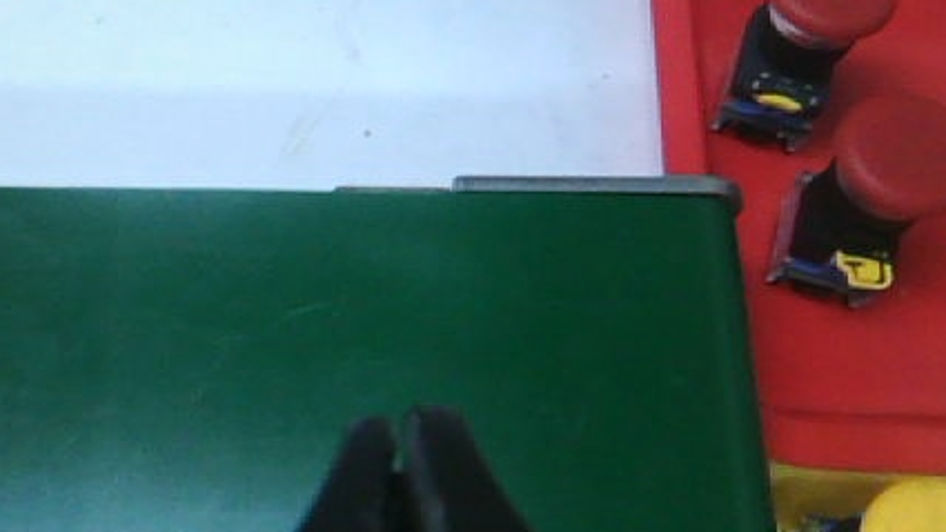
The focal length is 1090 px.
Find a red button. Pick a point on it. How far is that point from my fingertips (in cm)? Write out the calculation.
Where the fingertips would meet: pixel (424, 502), depth ≈ 11.7 cm
Red button: pixel (904, 154), depth ≈ 29.3 cm
Ahead = object depth - fingertip depth = 29.3 - 11.7 = 17.6 cm
Right of the fingertips ≈ 13.2 cm
Down from the fingertips ≈ -4.4 cm
Distance = sqrt(ahead^2 + right^2 + down^2) = sqrt(17.6^2 + 13.2^2 + (-4.4)^2) = 22.4 cm
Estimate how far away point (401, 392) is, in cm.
27.6
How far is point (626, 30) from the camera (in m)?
0.404
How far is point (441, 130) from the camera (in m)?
0.385
